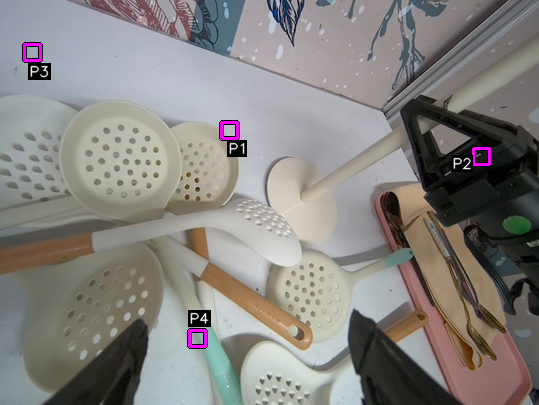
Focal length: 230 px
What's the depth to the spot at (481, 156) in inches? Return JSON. {"value_in": 7.6}
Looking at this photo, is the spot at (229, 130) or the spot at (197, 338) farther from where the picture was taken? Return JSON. {"value": "spot at (229, 130)"}
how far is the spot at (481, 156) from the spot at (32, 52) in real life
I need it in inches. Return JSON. {"value_in": 18.5}
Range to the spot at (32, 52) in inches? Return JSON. {"value_in": 9.6}
